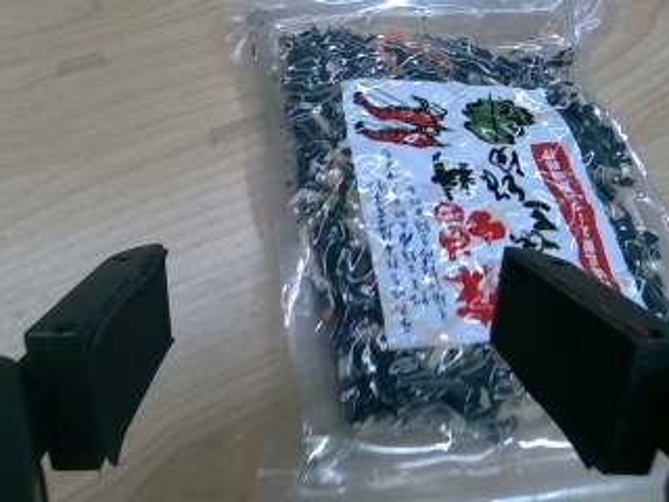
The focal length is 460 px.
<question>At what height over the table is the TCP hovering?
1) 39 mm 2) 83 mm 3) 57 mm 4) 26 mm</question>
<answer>3</answer>
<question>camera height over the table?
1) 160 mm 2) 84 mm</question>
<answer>1</answer>
